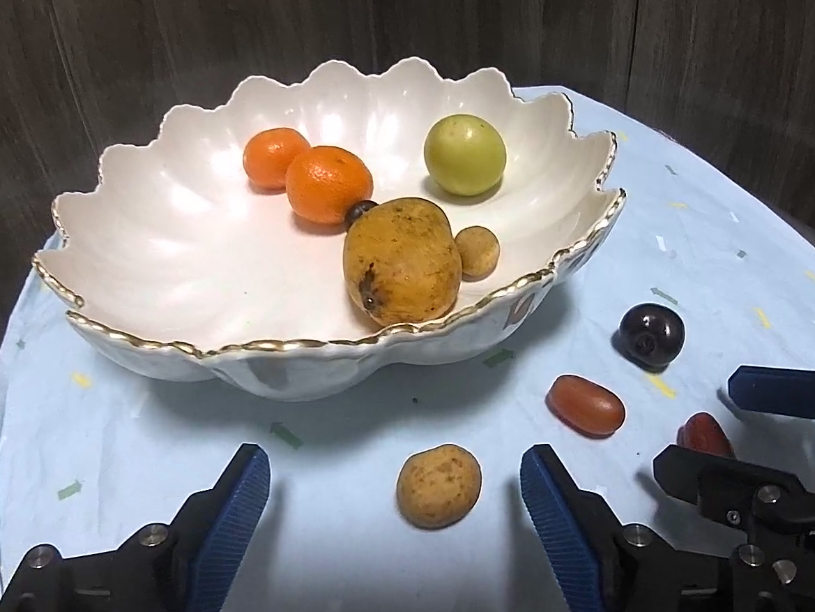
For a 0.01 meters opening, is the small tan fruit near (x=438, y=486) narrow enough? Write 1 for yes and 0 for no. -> 0
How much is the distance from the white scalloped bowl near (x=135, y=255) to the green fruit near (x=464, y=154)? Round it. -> That's roughly 0.19 meters.
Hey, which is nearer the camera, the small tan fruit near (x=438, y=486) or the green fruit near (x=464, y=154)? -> That's the small tan fruit.
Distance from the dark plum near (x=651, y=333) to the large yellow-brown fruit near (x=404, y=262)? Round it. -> About 0.10 meters, straight-line.
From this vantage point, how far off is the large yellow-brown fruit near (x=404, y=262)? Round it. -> Roughly 0.15 meters.
